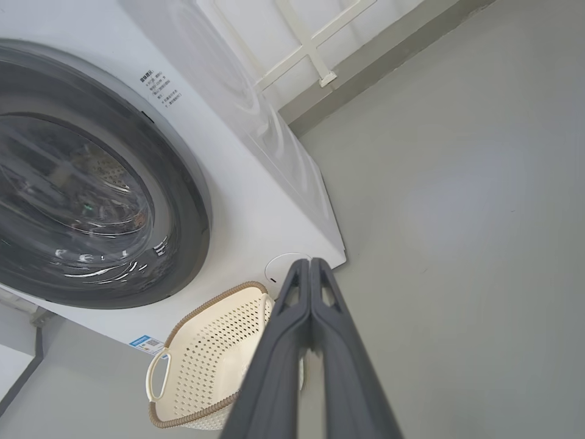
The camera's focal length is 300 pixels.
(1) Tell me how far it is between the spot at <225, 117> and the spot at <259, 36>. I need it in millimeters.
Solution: Roughly 792 mm
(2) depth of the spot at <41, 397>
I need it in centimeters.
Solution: Roughly 115.8 cm
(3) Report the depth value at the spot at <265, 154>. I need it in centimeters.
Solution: Roughly 47.8 cm
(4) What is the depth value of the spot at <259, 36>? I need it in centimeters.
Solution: Roughly 103.3 cm
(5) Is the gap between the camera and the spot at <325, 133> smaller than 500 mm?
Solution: No
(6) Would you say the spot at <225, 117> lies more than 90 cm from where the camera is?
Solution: No
